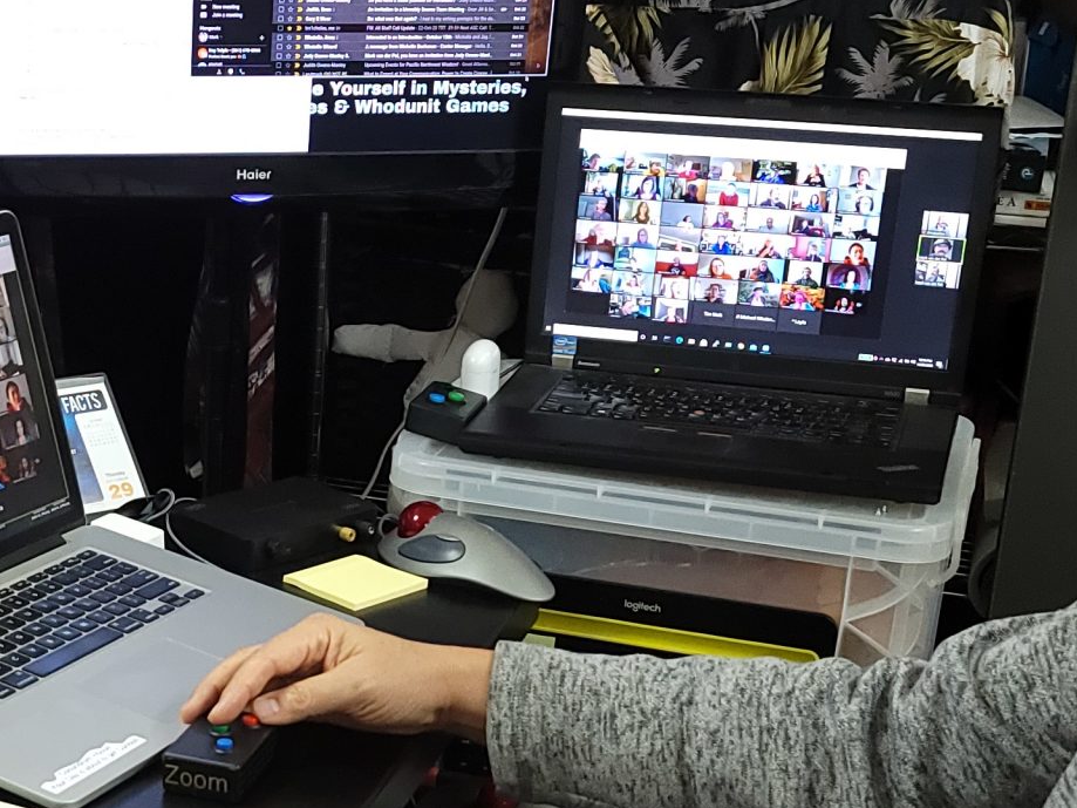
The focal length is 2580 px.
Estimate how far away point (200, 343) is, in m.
1.932
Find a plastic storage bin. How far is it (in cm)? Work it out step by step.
Position in the image: (722, 542)
Edge pixels: (392, 487), (949, 571)
Span in pixels = sqrt((949 - 392)**2 + (571 - 487)**2) = 563 px
True span ~ 42.2 cm
Distance = focal length * true span / span in pixels = 2580 * 42.2 / 563 = 193.4 cm
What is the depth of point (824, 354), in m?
1.996
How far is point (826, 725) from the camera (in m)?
1.460
